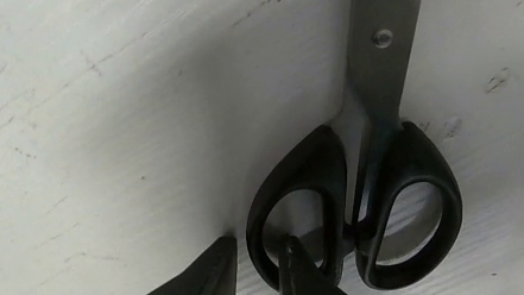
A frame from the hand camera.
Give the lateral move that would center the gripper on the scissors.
3.7 cm right
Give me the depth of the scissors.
~11.8 cm
